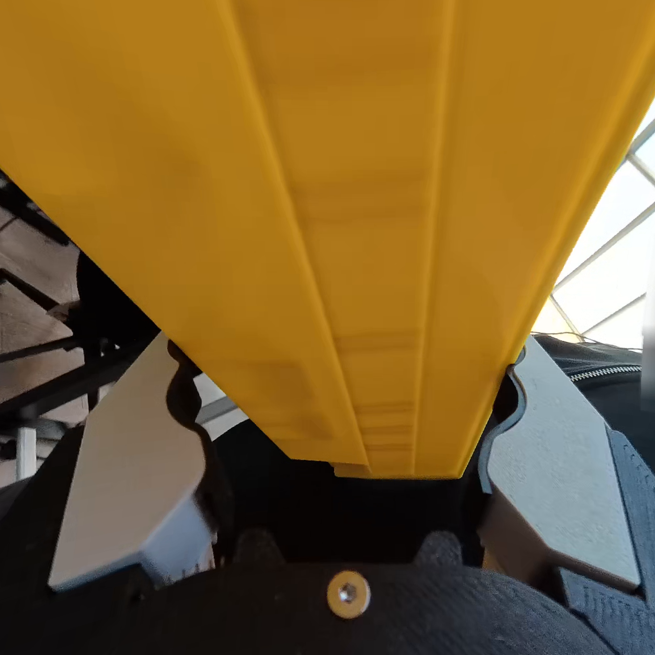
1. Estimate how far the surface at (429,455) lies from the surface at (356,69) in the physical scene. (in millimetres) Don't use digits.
One hundred forty-three millimetres.
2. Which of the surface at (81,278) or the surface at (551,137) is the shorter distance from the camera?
The surface at (551,137).
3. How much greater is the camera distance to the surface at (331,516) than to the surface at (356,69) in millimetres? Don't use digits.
One hundred fifty-one millimetres.
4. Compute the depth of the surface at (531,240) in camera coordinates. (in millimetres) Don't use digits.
Sixty-nine millimetres.
